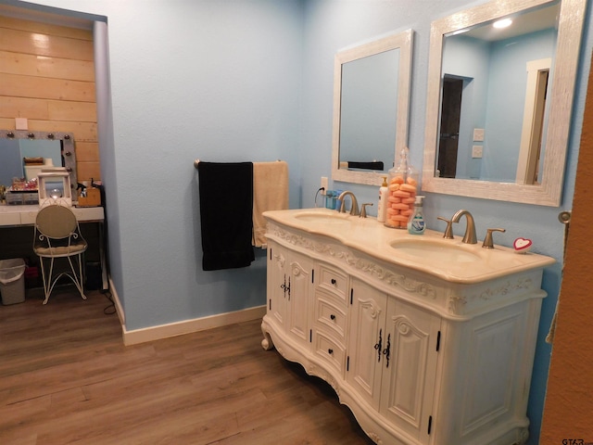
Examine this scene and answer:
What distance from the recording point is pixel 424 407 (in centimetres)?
139

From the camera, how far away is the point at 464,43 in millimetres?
1775

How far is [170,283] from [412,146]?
1821mm

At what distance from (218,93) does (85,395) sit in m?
1.99

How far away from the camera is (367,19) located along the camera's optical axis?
2293 millimetres

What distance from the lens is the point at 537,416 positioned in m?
1.55

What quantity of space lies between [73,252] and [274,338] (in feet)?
6.57

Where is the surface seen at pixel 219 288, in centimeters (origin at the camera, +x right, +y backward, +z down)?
(-57, -290, 49)

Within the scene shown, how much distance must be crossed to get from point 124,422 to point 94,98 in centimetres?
305

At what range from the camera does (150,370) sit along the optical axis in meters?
2.34

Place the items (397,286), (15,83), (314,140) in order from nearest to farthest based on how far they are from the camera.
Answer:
(397,286), (314,140), (15,83)

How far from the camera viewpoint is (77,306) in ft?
10.6

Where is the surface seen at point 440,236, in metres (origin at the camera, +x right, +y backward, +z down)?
(0.67, -1.82, 0.07)

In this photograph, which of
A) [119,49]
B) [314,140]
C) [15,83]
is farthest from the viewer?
[15,83]

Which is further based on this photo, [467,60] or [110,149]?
[110,149]

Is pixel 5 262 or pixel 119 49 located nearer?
pixel 119 49

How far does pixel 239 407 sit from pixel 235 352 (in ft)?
1.84

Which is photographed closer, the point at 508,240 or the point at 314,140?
the point at 508,240

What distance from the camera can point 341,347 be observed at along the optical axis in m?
1.84

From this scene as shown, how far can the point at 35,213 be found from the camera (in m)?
3.13

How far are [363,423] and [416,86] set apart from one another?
1.63 meters

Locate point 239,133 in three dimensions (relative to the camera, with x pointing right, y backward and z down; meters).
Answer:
(-0.41, -2.79, -0.64)

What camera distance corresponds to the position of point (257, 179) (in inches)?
110
